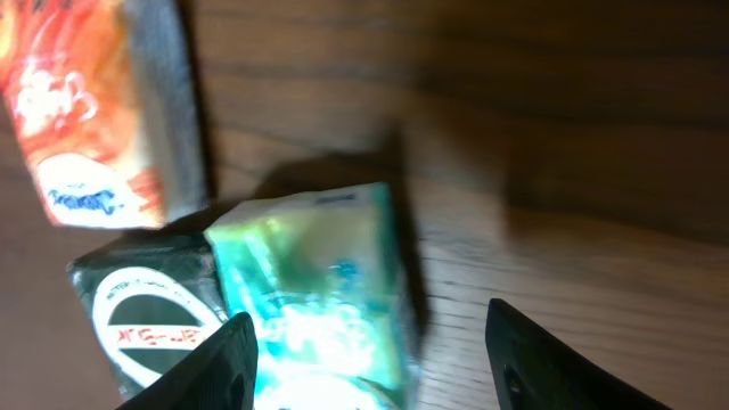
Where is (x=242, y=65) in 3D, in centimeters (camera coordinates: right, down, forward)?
(-3.8, -4.5, 11.9)

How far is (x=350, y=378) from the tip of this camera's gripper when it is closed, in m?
0.02

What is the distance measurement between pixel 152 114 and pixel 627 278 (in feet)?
0.49

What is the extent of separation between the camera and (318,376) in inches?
4.35

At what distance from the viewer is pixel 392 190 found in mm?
118

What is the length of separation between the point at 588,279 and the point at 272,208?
96 mm

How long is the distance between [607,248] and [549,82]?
5.1cm

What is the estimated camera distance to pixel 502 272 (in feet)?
0.38

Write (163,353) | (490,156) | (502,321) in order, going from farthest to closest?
1. (163,353)
2. (490,156)
3. (502,321)

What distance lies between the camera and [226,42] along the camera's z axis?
11.8 cm

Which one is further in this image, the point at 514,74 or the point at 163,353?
the point at 163,353

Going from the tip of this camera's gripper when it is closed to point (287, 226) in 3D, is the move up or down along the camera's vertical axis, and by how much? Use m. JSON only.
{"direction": "up", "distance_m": 0.029}

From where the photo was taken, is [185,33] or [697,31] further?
[185,33]

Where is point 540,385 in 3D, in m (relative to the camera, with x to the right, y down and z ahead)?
(0.034, 0.034, 0.069)

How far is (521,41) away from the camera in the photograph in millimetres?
97

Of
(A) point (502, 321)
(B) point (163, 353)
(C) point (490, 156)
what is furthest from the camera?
(B) point (163, 353)

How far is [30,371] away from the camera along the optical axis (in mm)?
201

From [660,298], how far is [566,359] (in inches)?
2.59

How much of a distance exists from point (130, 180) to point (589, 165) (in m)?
0.13

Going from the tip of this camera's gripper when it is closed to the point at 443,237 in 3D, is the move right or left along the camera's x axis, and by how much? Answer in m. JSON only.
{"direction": "right", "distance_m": 0.026}

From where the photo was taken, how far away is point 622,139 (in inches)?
3.84

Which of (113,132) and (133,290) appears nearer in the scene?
(113,132)

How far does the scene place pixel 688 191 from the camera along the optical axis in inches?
3.82

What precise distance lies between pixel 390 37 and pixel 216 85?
0.196 feet

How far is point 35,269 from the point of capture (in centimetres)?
17.5

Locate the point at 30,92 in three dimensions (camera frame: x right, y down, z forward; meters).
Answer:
(-0.095, -0.032, 0.105)

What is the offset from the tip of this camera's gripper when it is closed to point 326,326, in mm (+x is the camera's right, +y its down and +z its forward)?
(-10, 0, 10)
